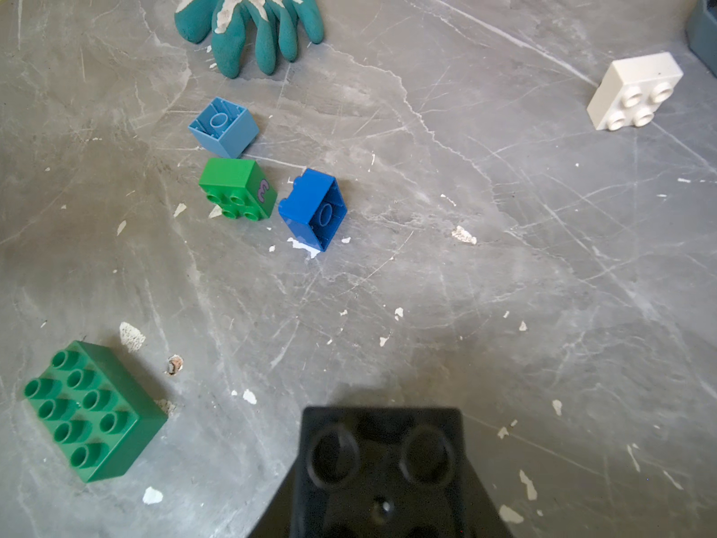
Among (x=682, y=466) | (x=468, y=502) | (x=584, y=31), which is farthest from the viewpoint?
(x=584, y=31)

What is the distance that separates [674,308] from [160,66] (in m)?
0.429

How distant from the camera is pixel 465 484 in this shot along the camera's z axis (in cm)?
6.6

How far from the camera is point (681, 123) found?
18.6cm

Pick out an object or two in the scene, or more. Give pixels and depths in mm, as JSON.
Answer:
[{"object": "light blue brick", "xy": [223, 125], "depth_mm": 222}, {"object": "green brick", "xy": [236, 193], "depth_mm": 185}, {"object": "white brick", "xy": [634, 90], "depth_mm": 168}, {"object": "glove", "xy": [265, 49], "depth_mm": 254}]

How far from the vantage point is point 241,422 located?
15.9 centimetres

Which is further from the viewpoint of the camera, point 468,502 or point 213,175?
point 213,175

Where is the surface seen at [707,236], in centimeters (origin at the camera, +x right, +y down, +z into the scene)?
(19.2, -1.7, 15.5)

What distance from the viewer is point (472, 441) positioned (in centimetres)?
13.8

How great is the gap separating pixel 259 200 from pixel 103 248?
0.120m

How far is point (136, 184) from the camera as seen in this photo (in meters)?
0.241

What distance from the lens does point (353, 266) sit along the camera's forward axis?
184mm

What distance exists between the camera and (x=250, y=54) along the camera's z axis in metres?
0.286

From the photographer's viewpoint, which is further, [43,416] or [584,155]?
[584,155]

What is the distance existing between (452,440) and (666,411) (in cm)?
13.1

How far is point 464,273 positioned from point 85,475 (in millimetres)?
204

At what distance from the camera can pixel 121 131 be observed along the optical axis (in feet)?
0.884

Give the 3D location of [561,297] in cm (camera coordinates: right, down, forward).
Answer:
(10.9, 1.4, 15.6)
